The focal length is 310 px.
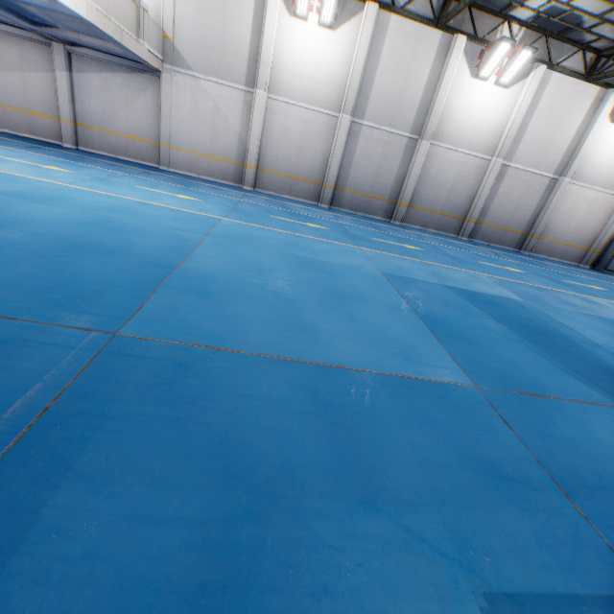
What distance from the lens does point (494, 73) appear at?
13812mm

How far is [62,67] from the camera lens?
1264cm

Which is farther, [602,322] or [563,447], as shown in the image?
[602,322]

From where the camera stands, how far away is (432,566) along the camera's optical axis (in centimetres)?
179

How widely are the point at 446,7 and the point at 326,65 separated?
512cm

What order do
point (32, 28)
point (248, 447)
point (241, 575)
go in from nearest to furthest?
point (241, 575) < point (248, 447) < point (32, 28)

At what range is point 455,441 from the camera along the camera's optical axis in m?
2.75

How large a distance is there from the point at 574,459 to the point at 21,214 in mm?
8375

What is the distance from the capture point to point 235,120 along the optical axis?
548 inches

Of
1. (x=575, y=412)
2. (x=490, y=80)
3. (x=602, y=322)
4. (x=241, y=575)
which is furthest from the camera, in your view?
(x=490, y=80)

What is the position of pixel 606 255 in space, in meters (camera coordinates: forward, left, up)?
(17.86, -17.44, 2.99)

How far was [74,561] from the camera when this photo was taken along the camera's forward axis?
57.3 inches

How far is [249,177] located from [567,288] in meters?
13.8

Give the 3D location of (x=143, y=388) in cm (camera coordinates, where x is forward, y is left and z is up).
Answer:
(249, 133, -66)

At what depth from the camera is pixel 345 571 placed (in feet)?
5.49

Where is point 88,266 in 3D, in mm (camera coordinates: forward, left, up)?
(4145, 2947, 550)

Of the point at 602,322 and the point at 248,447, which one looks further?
the point at 602,322

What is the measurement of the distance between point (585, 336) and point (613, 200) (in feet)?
53.9

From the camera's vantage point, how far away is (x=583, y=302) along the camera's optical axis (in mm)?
9344

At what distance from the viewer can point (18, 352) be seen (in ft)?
8.28

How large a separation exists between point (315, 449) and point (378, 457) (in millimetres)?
512

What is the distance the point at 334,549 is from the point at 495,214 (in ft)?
62.7

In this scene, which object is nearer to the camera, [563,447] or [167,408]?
[167,408]
